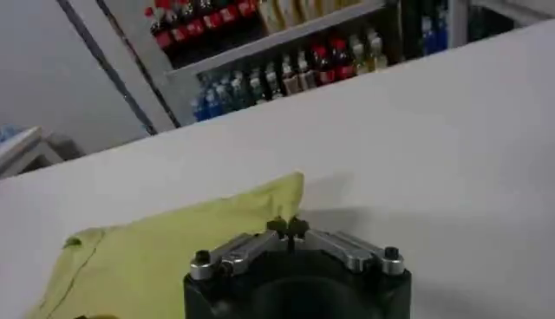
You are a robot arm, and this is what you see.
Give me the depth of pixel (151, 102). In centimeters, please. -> 190.2 cm.
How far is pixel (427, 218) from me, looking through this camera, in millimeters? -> 218 mm.
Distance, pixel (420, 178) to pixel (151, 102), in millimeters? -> 1970 mm.
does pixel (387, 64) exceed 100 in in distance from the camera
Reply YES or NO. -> NO.
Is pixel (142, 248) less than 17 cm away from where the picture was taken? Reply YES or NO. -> NO.
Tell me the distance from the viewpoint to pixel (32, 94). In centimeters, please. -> 191.6 cm.
